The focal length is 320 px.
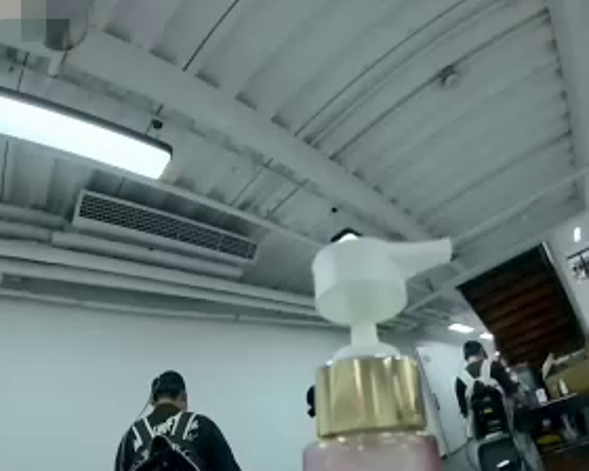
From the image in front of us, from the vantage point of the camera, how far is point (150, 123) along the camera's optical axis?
186.6 centimetres

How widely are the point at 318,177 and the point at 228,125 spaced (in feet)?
2.176

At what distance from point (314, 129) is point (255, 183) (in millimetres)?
572

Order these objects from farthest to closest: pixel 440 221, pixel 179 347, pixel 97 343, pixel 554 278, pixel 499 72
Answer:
pixel 554 278 > pixel 440 221 > pixel 179 347 > pixel 97 343 > pixel 499 72

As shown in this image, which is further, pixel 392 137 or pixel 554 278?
pixel 554 278

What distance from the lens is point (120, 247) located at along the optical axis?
88.34 inches

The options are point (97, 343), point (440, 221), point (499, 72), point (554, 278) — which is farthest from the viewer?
point (554, 278)

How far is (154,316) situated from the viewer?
2647 millimetres

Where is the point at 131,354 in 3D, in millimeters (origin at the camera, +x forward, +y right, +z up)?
(2343, -1305, -832)

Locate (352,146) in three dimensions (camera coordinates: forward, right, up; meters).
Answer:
(2.229, 0.374, 0.622)

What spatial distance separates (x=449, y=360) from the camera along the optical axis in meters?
5.483

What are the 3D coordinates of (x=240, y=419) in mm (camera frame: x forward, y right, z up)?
(2495, -541, -1542)

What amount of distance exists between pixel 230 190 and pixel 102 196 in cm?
83.7

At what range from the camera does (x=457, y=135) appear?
7.256 ft

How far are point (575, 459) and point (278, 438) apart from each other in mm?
3229

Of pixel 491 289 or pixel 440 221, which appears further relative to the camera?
pixel 491 289

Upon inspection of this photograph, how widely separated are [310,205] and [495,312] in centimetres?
358.5

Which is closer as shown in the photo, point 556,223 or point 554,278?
point 556,223

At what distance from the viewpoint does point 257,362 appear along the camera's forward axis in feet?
9.731

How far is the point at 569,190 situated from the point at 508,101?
178.8cm

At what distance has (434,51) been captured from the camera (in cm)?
169.9

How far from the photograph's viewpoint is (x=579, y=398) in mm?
1939

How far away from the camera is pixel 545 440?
2.187m
